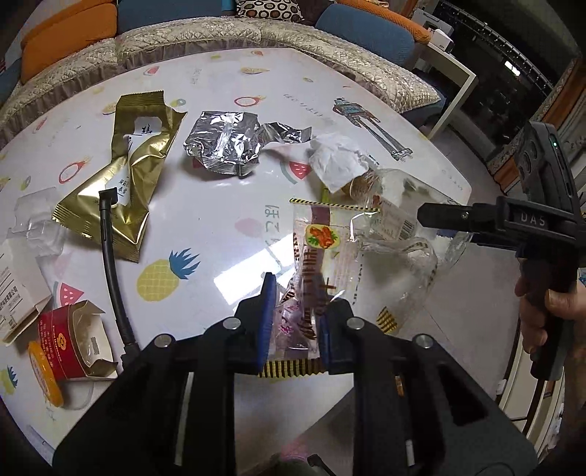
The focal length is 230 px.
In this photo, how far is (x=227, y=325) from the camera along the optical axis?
0.250ft

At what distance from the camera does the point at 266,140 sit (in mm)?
246

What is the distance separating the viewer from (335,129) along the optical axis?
0.327 m

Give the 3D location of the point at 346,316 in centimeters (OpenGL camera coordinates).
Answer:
(2.1, -3.5, -8.5)

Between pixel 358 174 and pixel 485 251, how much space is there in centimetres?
142.5

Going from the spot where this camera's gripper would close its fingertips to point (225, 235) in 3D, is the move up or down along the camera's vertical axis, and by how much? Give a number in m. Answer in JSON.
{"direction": "up", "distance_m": 0.029}

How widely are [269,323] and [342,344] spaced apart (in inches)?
1.16

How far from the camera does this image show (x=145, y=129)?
178 millimetres

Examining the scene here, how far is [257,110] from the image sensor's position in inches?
11.94

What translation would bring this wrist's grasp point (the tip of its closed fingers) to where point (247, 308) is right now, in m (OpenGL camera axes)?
(-0.019, 0.001, 0.041)

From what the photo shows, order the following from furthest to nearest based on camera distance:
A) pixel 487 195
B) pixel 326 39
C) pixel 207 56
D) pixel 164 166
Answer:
pixel 487 195 > pixel 326 39 > pixel 207 56 > pixel 164 166

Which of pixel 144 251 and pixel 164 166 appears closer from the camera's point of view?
pixel 144 251

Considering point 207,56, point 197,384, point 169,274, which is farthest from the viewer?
point 207,56

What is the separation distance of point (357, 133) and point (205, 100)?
24.9 centimetres

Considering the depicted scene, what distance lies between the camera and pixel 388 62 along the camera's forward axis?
0.983 meters

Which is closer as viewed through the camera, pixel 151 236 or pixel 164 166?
pixel 151 236

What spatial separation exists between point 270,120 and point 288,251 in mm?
201

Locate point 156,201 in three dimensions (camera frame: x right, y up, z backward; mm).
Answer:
(-132, 26, -188)

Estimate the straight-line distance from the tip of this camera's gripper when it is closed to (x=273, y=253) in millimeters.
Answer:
68

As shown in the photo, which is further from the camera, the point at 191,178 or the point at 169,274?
the point at 191,178

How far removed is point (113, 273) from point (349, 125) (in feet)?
1.243

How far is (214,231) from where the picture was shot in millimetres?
190

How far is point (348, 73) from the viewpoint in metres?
0.715

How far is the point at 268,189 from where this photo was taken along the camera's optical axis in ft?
0.755

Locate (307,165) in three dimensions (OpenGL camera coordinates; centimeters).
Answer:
(1.6, 7.6, -26.4)

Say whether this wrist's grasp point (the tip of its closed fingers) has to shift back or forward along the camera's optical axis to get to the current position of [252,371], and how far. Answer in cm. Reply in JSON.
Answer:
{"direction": "back", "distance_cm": 6.8}

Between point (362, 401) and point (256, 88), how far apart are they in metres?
0.429
